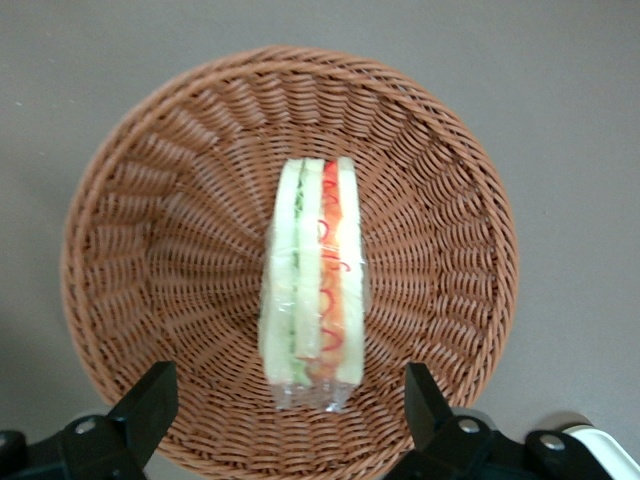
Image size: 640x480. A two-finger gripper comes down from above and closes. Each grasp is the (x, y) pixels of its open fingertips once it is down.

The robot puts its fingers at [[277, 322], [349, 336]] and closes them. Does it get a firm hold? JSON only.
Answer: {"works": false, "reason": "too_narrow"}

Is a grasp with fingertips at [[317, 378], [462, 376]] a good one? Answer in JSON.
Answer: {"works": false, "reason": "finger_hits_object"}

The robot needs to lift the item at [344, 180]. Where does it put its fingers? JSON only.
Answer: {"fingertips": [[253, 320], [372, 338]]}

